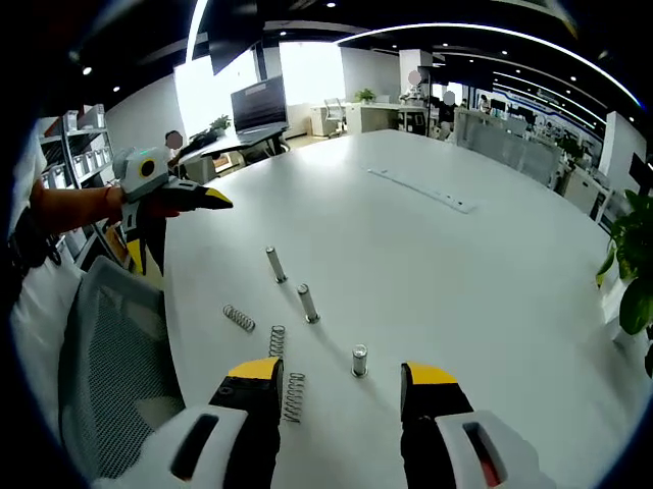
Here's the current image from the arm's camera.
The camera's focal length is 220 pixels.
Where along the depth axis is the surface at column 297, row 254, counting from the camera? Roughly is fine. 339 millimeters
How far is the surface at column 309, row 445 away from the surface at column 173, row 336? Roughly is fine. 237 millimeters
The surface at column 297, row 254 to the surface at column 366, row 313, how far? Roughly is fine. 150 millimeters
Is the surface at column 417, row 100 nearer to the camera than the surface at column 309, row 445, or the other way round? The surface at column 309, row 445
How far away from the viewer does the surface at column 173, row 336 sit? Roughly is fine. 236 millimeters
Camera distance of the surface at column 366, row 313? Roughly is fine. 252 millimeters
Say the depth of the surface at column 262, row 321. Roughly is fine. 254 millimeters
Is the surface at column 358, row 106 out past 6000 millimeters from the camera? No
